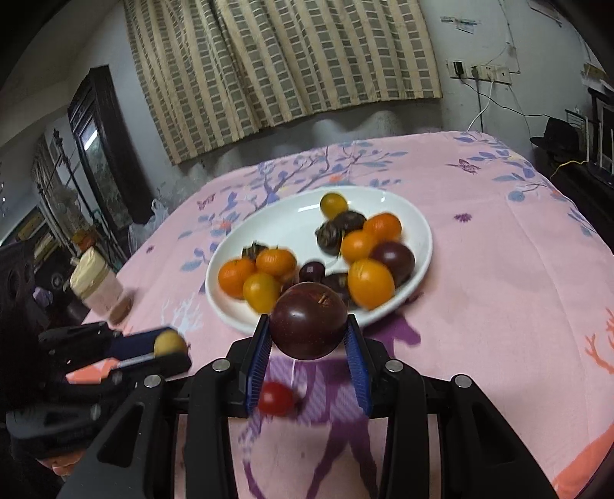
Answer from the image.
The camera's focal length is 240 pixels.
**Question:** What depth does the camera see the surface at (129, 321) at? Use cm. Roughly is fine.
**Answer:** around 29 centimetres

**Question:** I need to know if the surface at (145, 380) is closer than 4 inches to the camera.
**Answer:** yes

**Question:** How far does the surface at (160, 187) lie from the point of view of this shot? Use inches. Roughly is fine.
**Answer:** around 54 inches

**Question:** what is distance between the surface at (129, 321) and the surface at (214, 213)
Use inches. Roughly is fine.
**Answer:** around 12 inches

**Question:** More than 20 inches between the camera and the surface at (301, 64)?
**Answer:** yes

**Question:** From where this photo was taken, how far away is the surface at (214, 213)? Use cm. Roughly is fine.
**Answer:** around 50 centimetres

